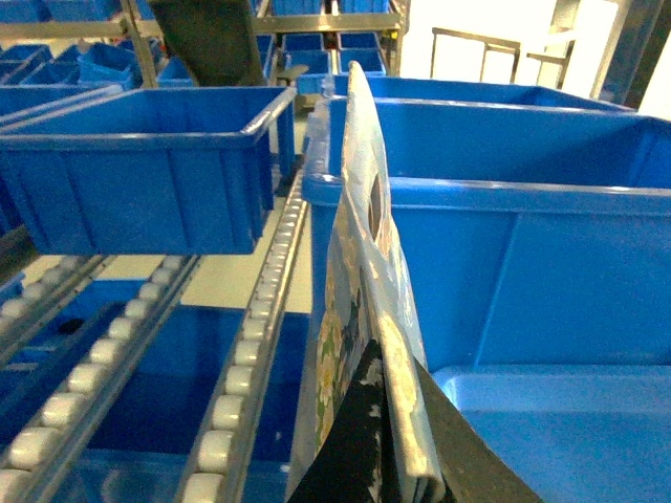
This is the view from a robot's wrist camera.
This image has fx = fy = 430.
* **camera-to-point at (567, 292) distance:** 315 millimetres
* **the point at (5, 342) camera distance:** 474 millimetres
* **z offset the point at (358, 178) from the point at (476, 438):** 63 millimetres
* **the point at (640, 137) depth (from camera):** 589 millimetres
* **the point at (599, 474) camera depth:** 299 millimetres
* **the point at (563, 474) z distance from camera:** 299 millimetres
